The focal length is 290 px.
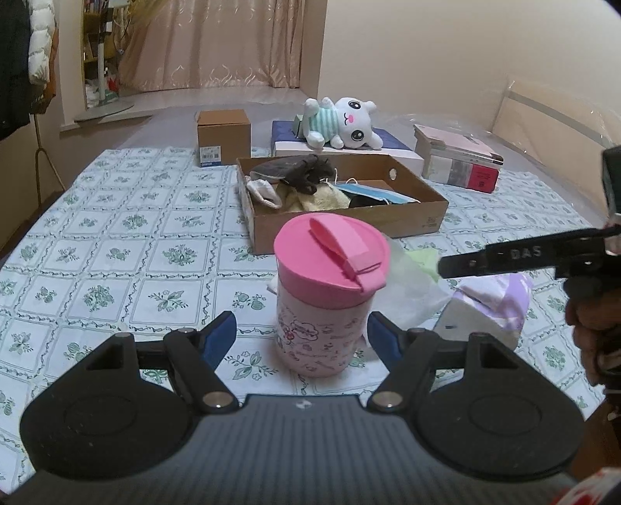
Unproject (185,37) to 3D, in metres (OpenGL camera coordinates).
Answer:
(-0.839, 1.489, -1.553)

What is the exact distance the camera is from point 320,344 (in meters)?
0.233

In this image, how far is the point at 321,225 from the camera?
0.709 feet

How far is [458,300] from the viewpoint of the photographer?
0.272 m

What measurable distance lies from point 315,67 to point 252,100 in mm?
389

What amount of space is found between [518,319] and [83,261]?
573 millimetres

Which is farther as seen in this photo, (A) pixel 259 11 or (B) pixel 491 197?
(A) pixel 259 11

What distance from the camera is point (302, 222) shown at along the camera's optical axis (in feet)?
0.789

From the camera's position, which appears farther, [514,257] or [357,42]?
[357,42]

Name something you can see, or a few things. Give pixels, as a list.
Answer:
- white cloth [412,288]

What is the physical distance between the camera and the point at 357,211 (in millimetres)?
399

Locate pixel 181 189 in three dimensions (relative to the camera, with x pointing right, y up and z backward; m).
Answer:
(-0.241, 0.112, -0.531)

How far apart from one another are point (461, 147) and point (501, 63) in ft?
4.454

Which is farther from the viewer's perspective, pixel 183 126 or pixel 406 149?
pixel 183 126

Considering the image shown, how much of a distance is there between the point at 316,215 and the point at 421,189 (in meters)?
0.372

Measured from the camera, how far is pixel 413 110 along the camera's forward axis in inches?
56.16

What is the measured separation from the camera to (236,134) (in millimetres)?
603

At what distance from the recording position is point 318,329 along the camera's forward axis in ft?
0.725
